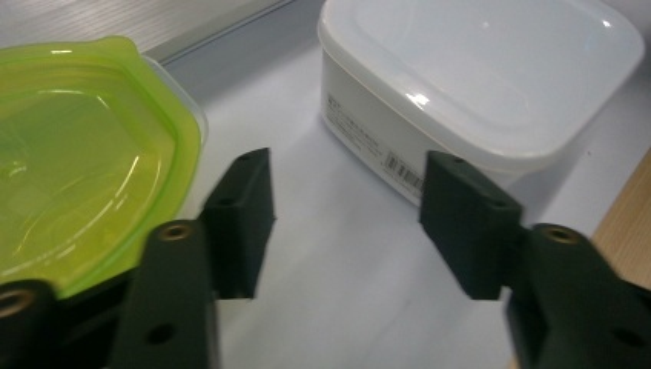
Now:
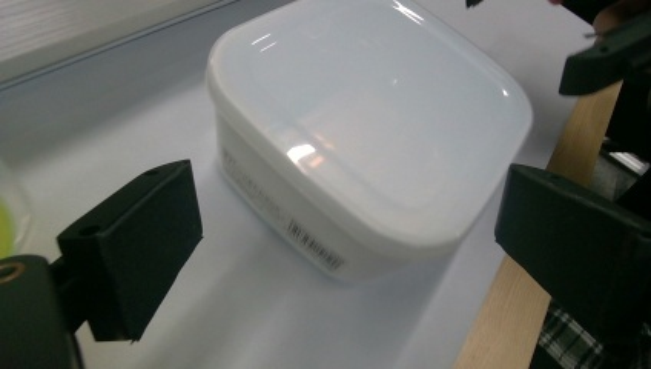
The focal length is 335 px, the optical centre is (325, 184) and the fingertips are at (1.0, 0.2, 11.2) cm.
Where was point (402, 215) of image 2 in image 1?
[504, 132]
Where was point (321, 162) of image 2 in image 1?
[431, 97]
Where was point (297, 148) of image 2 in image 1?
[409, 86]
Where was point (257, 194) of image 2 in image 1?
[358, 133]
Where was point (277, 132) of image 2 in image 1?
[390, 75]
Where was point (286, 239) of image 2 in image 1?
[379, 174]
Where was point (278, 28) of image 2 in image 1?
out of view
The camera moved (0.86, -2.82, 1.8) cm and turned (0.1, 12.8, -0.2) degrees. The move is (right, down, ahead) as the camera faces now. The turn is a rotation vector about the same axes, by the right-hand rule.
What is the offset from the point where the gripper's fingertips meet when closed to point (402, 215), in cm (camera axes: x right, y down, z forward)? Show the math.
Same point in image 1: (504, 132)
Lens distortion: small
With the camera's turn undone = (504, 132) rotated by (-0.1, -12.8, 0.2) degrees = (417, 137)
Shift in y = 137 - 215 = -78 px
Pixels from centre = 137 - 184 = -47 px
Depth = (focal length · move down - pixels from centre · move ahead) / shift = (335 · (-2.82) - (-47) · 1.8) / (-78) = (-944.7 - (-84.6)) / (-78) = -860.1 / (-78) = 11.0 cm
Right of the camera = (x - centre x) · depth / focal length = (402 - 325) · 11.0 / 335 = 2.5 cm
Down from the camera = (y - centre y) · depth / focal length = (215 - 184) · 11.0 / 335 = 1.0 cm
Offset = (right, down, depth) - fingertips = (2.5, 1.0, 11.0) - (1.0, 0.2, 11.2) = (1.5, 0.8, -0.2) cm
Between the fingers? yes
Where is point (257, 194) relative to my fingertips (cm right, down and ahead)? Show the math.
Same point in image 1: (358, 133)
Lens distortion: small
With the camera's turn undone = (358, 133) rotated by (-0.1, -12.8, 0.2) degrees = (283, 133)
Shift in y = 133 - 194 = -61 px
Pixels from centre = 133 - 184 = -51 px
Depth = (focal length · move down - pixels from centre · move ahead) / shift = (335 · (-2.82) - (-51) · 1.8) / (-61) = (-944.7 - (-91.8)) / (-61) = -852.9 / (-61) = 14.0 cm
Right of the camera = (x - centre x) · depth / focal length = (257 - 325) · 14.0 / 335 = -2.8 cm
Down from the camera = (y - centre y) · depth / focal length = (194 - 184) · 14.0 / 335 = 0.4 cm
Offset = (right, down, depth) - fingertips = (-2.8, 0.4, 14.0) - (1.0, 0.2, 11.2) = (-3.8, 0.2, 2.8) cm
Between the fingers? no
